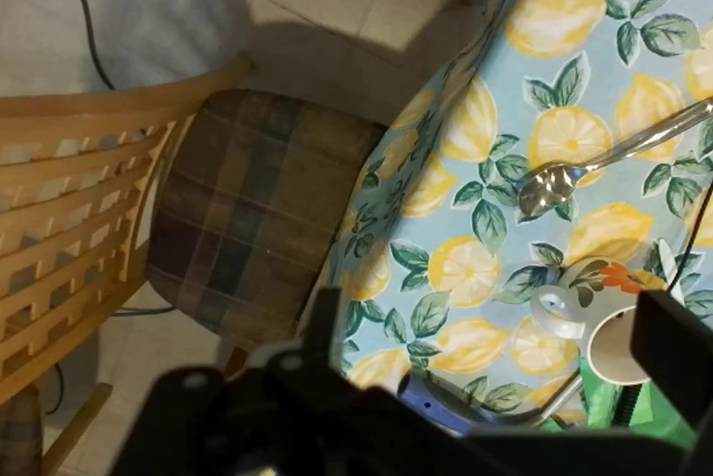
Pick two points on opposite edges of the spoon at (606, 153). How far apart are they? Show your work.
Real size ≈ 18.0 cm
Endpoints: (518, 203), (699, 101)
Size in pixels = √((699 − 518)² + (203 − 101)²) = 208 px
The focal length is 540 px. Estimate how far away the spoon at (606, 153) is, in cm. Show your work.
Depth = focal length × real size / size in pixels = 540 × 18.0 / 208 = 46.7 cm
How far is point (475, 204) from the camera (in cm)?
52.3
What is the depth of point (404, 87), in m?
1.159
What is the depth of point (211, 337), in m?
1.491
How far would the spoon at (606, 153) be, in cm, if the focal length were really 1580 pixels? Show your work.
Depth = focal length × real size / size in pixels = 1580 × 18.0 / 208 = 136.7 cm
